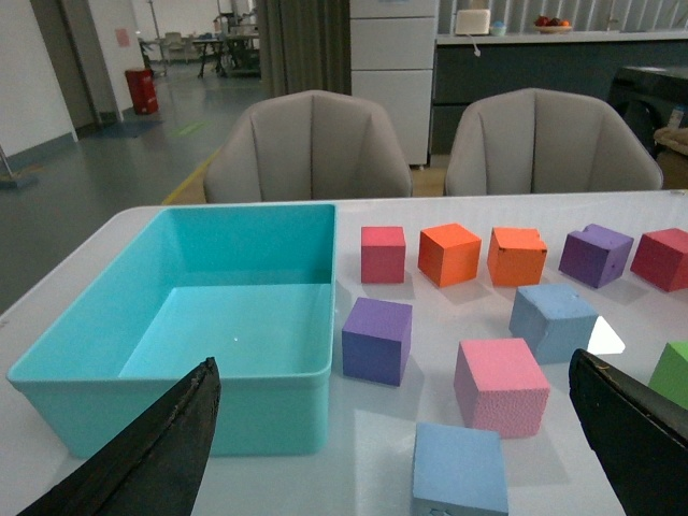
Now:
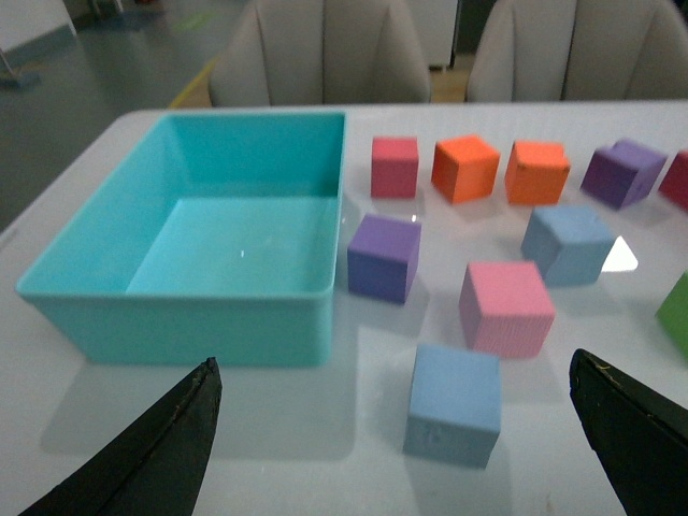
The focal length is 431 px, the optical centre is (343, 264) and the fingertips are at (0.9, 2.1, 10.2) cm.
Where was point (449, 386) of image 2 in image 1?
[452, 465]
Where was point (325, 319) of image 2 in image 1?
[322, 401]
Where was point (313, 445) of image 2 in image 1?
out of view
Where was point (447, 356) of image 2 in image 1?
[447, 434]
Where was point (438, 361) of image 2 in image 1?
[438, 440]
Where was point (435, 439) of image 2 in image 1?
out of view
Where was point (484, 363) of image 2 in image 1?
[485, 441]
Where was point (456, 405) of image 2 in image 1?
[461, 485]
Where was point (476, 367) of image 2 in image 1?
[478, 445]
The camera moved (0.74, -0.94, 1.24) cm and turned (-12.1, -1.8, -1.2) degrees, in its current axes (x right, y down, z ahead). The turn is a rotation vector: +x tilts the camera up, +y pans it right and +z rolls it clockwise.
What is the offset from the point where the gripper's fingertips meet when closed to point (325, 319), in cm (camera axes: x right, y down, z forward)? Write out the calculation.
Same point in image 1: (322, 401)
Lens distortion: small
Corrected for the turn = (322, 401) rotated by (12.1, 1.8, 1.2) degrees = (334, 305)
Shift in y = 305 - 319 = -14 px
Pixels from centre = 305 - 264 = 41 px
Depth = (focal length * move down - pixels from centre * move ahead) / shift = (431 * (-0.94) - 41 * 1.24) / (-14) = (-405.14 - 50.84) / (-14) = -455.98 / (-14) = 32.6 cm
Right of the camera = (x - centre x) * depth / focal length = (325 - 343) * 32.6 / 431 = -1.4 cm
Down from the camera = (y - centre y) * depth / focal length = (319 - 264) * 32.6 / 431 = 4.2 cm
From the fingertips = (right, down, depth) - fingertips = (-1.4, 4.2, 32.6) - (0.9, 2.1, 10.2) = (-2.3, 2.1, 22.4) cm
Between the fingers? no
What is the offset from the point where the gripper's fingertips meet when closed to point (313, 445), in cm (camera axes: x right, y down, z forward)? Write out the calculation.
Same point in image 1: out of view, so can't triangulate
Depth ~ 32.7 cm
Right of the camera = (x - centre x) * depth / focal length = (313 - 343) * 32.7 / 431 = -2.3 cm
Down from the camera = (y - centre y) * depth / focal length = (445 - 264) * 32.7 / 431 = 13.7 cm
From the fingertips = (right, down, depth) - fingertips = (-2.3, 13.7, 32.7) - (0.9, 2.1, 10.2) = (-3.2, 11.6, 22.5) cm
Between the fingers? no
